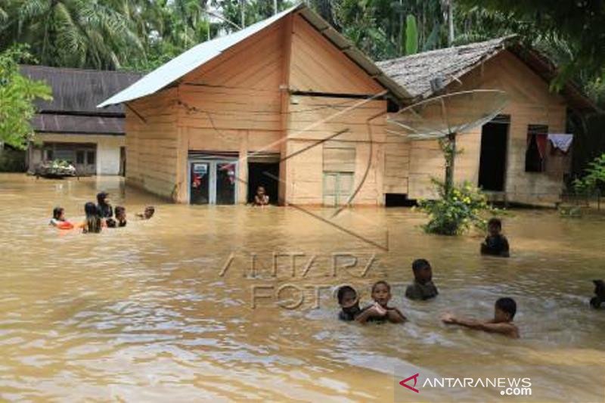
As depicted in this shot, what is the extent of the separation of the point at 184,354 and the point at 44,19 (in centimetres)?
3716

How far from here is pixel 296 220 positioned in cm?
1809

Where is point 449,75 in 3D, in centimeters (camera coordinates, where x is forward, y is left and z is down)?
(2188, -457, -393)

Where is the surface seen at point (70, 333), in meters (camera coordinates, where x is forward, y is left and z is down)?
(6.93, 2.28, 1.30)

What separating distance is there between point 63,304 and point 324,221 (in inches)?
422

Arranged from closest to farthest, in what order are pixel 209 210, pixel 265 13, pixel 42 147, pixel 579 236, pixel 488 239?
pixel 488 239, pixel 579 236, pixel 209 210, pixel 42 147, pixel 265 13

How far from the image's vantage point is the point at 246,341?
687 cm

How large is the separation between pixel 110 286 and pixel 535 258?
25.1ft

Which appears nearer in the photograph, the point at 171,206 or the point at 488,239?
the point at 488,239

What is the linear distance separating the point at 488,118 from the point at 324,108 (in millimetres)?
6648

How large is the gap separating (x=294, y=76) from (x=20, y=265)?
40.9ft

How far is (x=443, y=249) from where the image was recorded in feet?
44.2

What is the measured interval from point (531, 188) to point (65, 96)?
76.4 feet

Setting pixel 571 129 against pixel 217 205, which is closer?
pixel 217 205

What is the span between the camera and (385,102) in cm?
2264

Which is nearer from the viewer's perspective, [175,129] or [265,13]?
[175,129]

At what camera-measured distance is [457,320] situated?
759cm

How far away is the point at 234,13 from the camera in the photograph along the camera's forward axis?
2144 inches

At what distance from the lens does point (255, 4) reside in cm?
5428

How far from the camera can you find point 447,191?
16.1 meters

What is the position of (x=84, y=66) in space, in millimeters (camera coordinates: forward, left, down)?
(42281, 13109, -8088)

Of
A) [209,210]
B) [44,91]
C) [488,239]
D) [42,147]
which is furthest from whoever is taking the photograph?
[42,147]

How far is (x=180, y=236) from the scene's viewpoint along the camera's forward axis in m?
14.3
